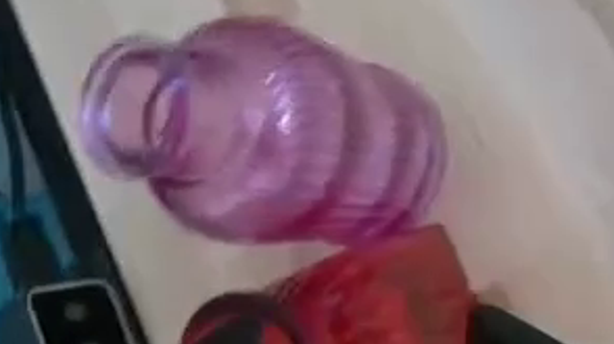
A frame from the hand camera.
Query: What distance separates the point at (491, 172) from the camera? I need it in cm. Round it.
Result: Around 24cm.
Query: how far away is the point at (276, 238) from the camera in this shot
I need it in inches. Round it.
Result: Around 7in.
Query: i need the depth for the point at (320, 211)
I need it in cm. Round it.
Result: Around 18cm.
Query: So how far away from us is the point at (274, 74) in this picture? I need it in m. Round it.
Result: Around 0.17m.
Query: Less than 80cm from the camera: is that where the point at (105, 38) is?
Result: Yes.
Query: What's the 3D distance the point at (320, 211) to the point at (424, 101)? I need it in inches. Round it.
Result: Around 3in.
